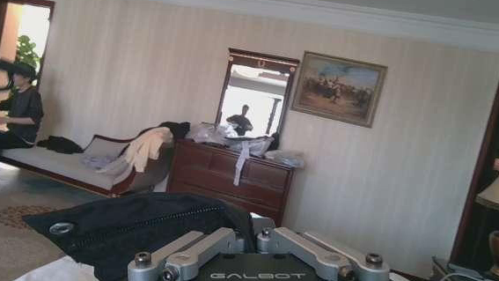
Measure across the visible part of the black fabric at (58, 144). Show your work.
True size ≈ 44.4 cm
Opposite edges: (45, 140), (82, 151)
Apparent size = sqrt((82 - 45)^2 + (151 - 140)^2) = 39 px
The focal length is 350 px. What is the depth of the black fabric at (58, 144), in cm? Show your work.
Distance from the camera = focal length * true size / apparent size = 350 * 44.4 / 39 = 398.5 cm
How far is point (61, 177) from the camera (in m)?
3.397
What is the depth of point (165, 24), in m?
3.927
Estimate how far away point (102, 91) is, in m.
4.137
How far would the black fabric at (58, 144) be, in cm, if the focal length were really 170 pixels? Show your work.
Distance from the camera = focal length * true size / apparent size = 170 * 44.4 / 39 = 193.5 cm
